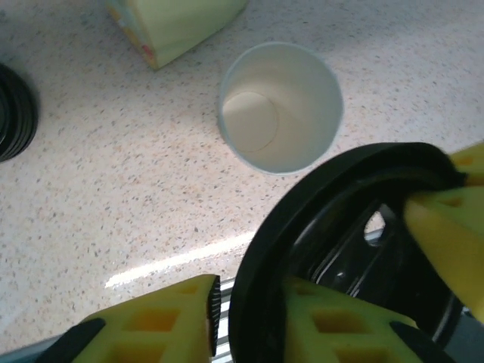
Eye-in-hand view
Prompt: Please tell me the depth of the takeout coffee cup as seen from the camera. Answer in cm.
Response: Approx. 29.7 cm.

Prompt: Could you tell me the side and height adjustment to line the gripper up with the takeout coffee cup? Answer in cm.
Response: Right 3.3 cm, then up 0.5 cm.

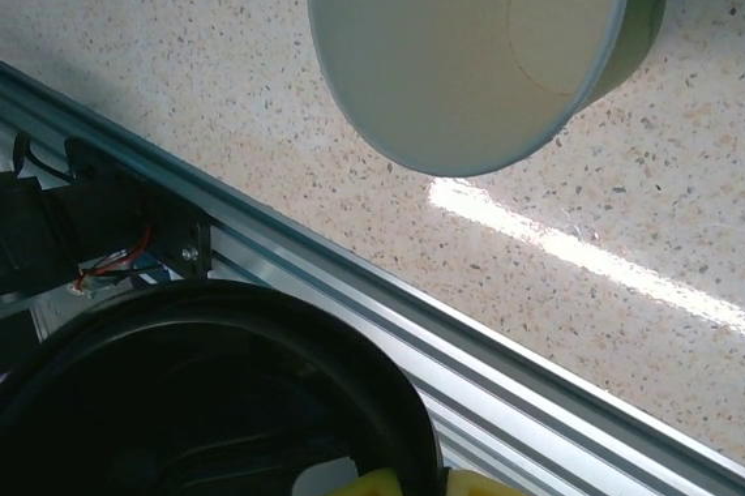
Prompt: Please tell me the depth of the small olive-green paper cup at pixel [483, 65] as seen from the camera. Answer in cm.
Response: Approx. 20.3 cm.

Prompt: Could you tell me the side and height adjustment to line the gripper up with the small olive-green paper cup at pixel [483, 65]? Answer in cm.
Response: Right 2.3 cm, then up 6.8 cm.

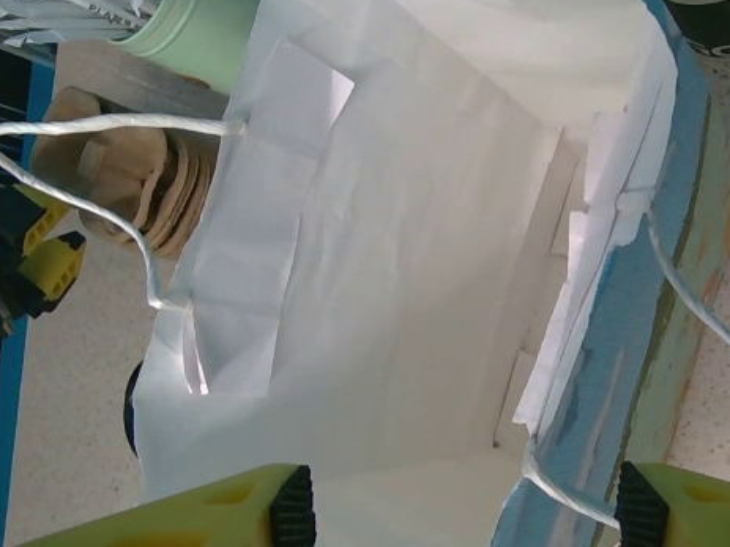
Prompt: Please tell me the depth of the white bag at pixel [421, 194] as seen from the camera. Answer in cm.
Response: Approx. 30.4 cm.

